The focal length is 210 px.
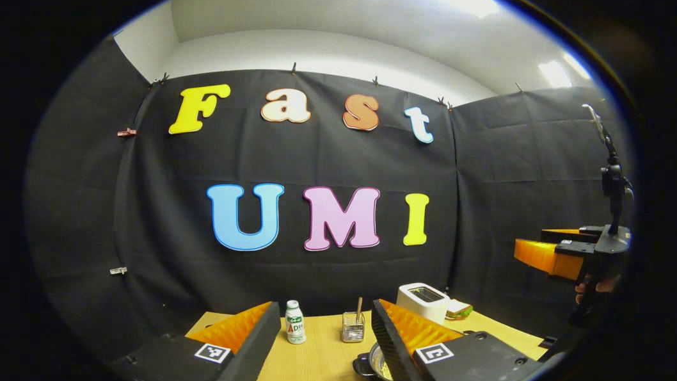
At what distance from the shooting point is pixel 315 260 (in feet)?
2.778

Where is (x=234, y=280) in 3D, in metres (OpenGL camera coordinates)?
(-0.445, -0.428, -0.716)

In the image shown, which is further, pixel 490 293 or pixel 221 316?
pixel 490 293

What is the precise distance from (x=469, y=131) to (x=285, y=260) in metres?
1.420

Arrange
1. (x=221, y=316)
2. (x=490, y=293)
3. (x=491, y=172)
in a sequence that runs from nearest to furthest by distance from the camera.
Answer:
(x=221, y=316), (x=490, y=293), (x=491, y=172)

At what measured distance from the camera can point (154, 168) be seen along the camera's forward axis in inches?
25.91

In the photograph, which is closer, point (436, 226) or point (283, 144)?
point (283, 144)

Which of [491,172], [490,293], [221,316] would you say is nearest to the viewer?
[221,316]

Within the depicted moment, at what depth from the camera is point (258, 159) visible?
32.66 inches

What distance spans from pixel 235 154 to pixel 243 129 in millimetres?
136

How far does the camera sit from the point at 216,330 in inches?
2.91

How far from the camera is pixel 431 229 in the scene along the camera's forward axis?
1041mm

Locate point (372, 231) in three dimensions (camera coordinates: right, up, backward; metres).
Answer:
(0.163, -0.216, -0.934)

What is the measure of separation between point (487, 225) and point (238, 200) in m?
1.299

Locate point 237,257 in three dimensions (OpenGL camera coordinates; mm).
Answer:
(-426, -314, -741)

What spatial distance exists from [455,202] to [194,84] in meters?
1.696

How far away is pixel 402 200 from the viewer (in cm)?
100.5

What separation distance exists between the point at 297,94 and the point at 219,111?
0.392m

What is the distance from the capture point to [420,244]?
101.9 centimetres

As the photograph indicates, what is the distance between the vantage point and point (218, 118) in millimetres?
786

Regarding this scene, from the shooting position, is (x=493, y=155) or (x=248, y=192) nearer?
(x=248, y=192)

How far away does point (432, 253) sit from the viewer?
1.032m

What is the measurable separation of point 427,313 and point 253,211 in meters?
0.803
